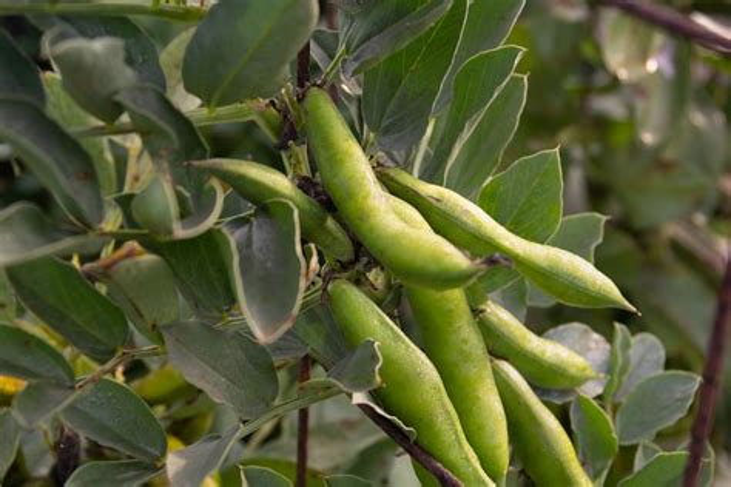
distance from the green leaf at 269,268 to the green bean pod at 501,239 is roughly 11.1 centimetres
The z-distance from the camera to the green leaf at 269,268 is 76.7 centimetres.
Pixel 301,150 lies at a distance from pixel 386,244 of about 8.1 centimetres.
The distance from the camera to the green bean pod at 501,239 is 82.3 centimetres.
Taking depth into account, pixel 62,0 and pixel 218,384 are 17.4 centimetres apart.
